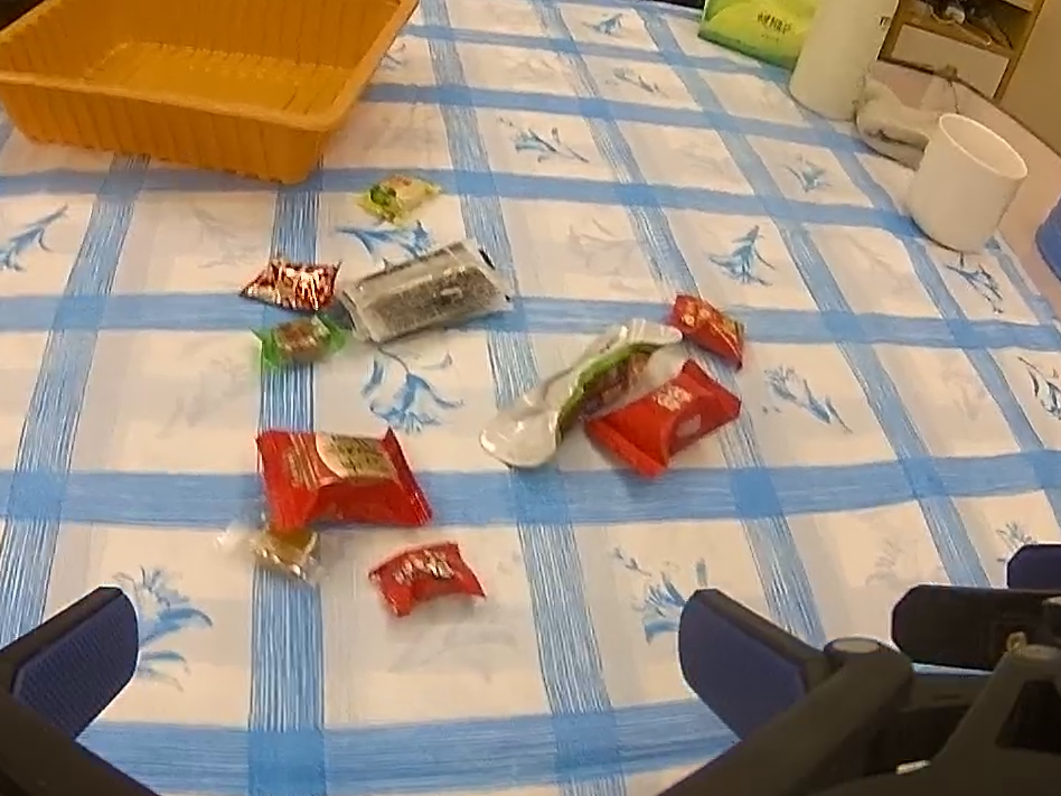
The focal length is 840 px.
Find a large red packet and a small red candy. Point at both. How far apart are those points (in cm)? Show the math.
Large red packet: at (344, 477), depth: about 32.6 cm
Small red candy: at (428, 578), depth: about 32.1 cm
Difference in the image plane: about 5.1 cm
Depth difference = 32.6 - 32.1 = 0.5 cm
Distance = sqrt(difference in the image plane^2 + depth difference^2) = sqrt(5.1^2 + 0.5^2) = 5.1 cm
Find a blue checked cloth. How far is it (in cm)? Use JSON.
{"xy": [655, 189], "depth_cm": 54.3}
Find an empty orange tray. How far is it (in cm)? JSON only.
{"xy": [73, 55], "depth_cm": 57.0}
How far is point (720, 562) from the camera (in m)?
0.353
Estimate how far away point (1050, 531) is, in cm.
37.4
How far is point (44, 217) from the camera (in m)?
0.469
